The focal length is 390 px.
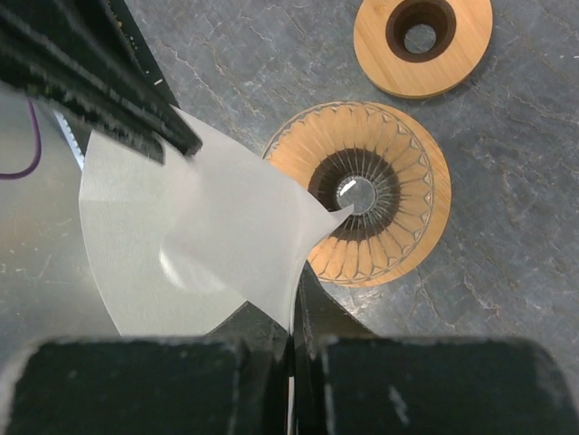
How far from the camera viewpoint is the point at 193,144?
11.3cm

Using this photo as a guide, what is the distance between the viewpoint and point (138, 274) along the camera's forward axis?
139mm

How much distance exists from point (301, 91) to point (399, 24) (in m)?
0.113

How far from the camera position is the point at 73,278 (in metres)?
0.508

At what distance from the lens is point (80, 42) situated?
0.273 feet

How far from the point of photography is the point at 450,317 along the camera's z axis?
37.3 cm

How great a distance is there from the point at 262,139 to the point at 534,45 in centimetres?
27.1

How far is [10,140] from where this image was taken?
535 mm

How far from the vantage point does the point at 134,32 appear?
482 mm

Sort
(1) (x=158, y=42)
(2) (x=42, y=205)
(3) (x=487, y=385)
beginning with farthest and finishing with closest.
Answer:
(2) (x=42, y=205), (1) (x=158, y=42), (3) (x=487, y=385)

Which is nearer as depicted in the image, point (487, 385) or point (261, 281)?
point (487, 385)

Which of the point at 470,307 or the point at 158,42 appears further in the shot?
the point at 158,42

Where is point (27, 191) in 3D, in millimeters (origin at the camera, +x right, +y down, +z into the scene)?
(-353, -35, 528)

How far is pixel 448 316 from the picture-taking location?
14.70 inches

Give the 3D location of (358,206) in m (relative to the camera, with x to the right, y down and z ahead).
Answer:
(0.045, -0.007, 0.255)

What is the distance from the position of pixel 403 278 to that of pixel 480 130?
158 millimetres

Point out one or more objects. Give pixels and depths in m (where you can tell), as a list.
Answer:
- ring (422,37)
- filter (187,227): 0.133 m

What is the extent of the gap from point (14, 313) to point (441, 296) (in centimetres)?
55.5
